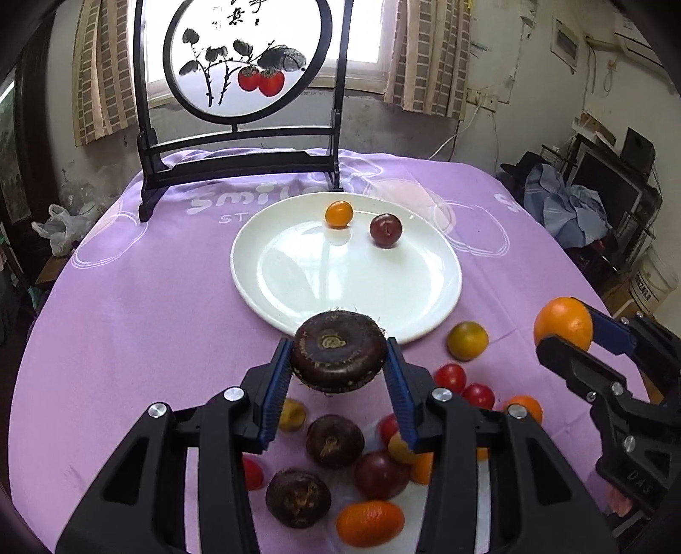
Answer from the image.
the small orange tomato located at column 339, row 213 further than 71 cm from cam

No.

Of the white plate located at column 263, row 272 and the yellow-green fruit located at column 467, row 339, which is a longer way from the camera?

The white plate.

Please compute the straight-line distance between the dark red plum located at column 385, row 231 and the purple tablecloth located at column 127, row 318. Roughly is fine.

32 cm.

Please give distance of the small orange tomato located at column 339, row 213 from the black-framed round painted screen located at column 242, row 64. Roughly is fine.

28 cm.

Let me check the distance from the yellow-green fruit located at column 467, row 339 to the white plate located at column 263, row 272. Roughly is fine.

22 cm.

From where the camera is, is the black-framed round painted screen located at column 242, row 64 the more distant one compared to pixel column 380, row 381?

Yes.

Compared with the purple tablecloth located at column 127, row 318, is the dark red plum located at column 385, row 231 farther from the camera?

Yes.

